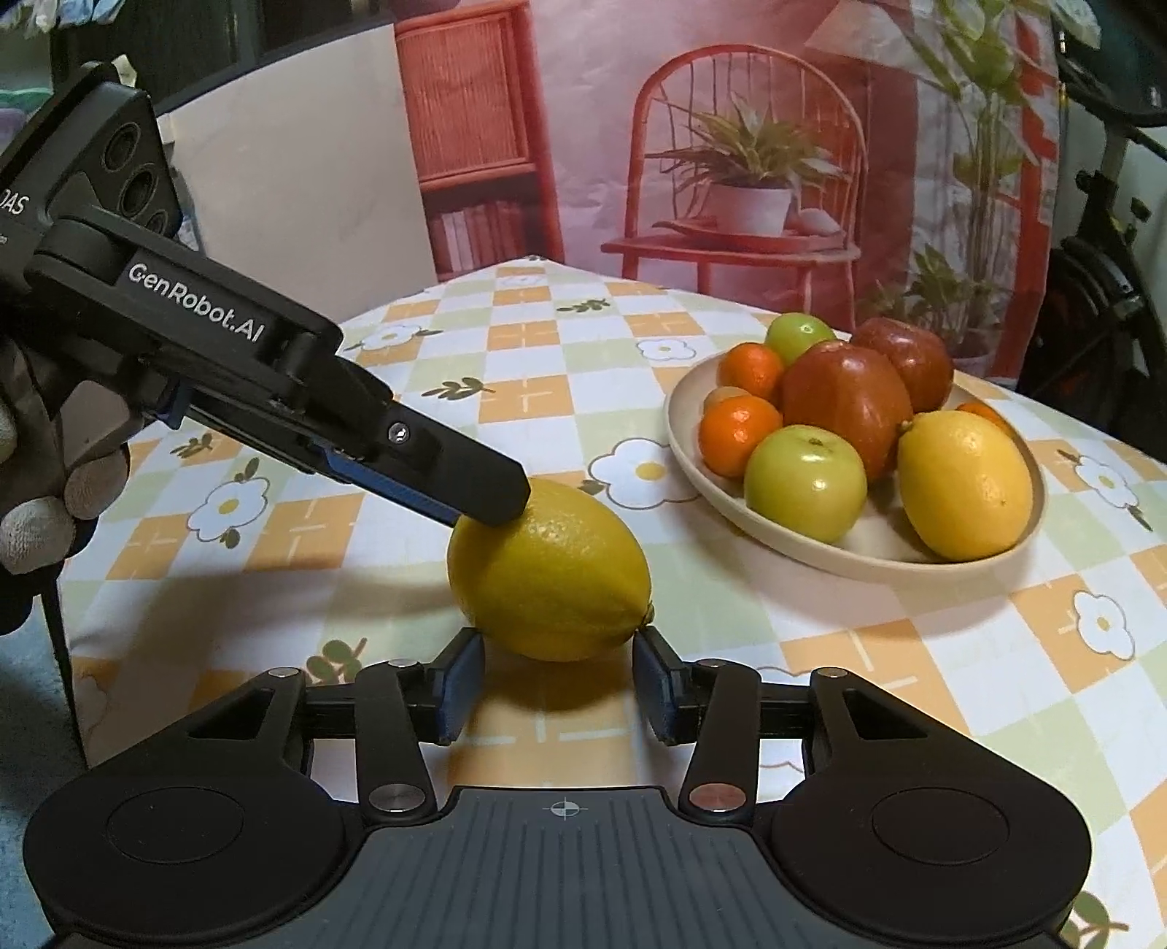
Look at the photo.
Can I get the width of the lemon seen at (556, 585)?
Maybe 47 millimetres.
What depth does the camera see the fruit plate seen at (865, 558) at?
Around 159 millimetres.
Please report the distance between the lens and the lemon seen at (556, 585).
Around 126 millimetres.
The fruit plate seen at (865, 558) to the lemon seen at (556, 585), how far?
~106 millimetres
